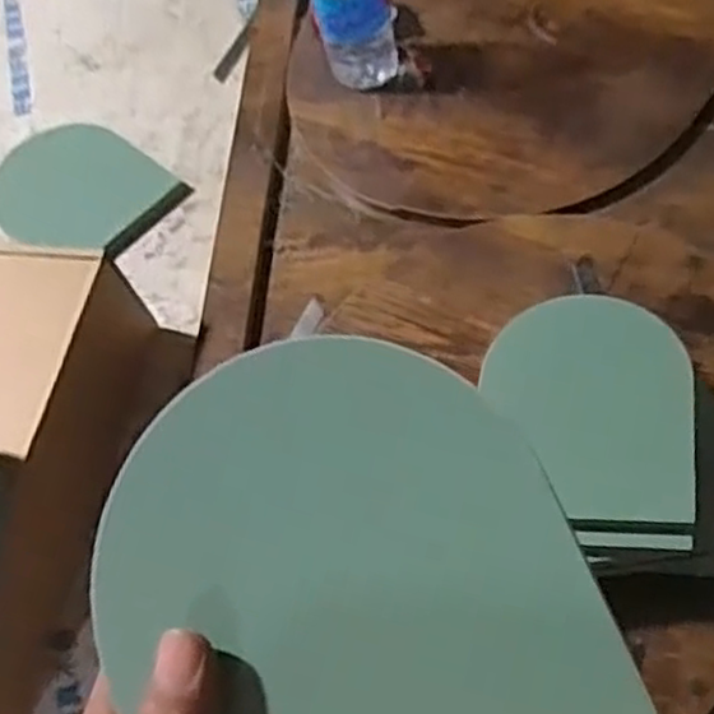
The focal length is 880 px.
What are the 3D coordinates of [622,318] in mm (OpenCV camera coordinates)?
(178, -26, 577)

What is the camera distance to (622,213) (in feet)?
2.587

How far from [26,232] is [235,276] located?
0.248 meters

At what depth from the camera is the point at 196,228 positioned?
91.9cm

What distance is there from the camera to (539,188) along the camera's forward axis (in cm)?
81.0

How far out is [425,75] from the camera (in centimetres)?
91.9

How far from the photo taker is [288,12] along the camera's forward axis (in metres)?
1.005

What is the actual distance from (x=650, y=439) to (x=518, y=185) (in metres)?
0.337

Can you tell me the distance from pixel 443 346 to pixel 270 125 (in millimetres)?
312

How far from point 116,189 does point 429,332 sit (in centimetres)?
37.5

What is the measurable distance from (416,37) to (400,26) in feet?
0.061

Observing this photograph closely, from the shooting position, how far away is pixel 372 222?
84.1cm

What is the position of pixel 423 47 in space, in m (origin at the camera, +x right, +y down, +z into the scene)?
(0.074, -0.296, 0.928)

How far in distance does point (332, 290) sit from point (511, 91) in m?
0.261

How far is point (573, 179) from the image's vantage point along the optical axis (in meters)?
0.805

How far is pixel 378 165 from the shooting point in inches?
34.29

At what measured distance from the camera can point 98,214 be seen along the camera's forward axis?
0.953 m

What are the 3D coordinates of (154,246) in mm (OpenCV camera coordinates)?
(-184, -97, 917)
